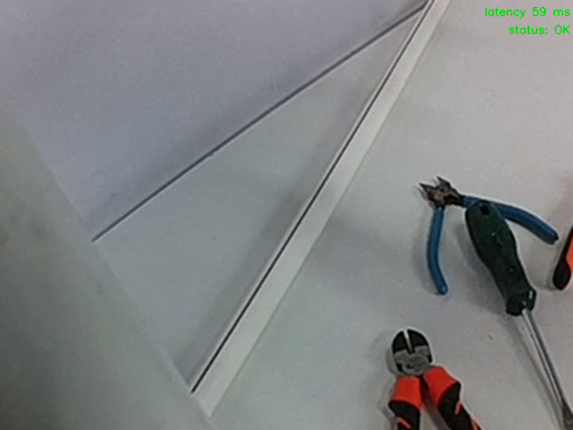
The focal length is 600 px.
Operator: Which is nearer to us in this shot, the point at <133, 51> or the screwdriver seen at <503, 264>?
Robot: The screwdriver seen at <503, 264>.
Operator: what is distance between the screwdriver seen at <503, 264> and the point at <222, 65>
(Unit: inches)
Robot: 15.1 inches.
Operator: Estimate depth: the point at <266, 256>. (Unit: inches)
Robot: 19.7 inches.
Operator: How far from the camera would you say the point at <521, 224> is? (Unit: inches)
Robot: 17.8 inches.
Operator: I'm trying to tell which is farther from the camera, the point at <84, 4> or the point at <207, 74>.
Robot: The point at <207, 74>.
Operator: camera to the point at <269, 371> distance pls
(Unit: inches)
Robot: 16.2 inches.
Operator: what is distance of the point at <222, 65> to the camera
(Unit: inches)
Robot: 25.4 inches.
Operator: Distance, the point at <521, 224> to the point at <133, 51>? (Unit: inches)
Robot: 15.5 inches.
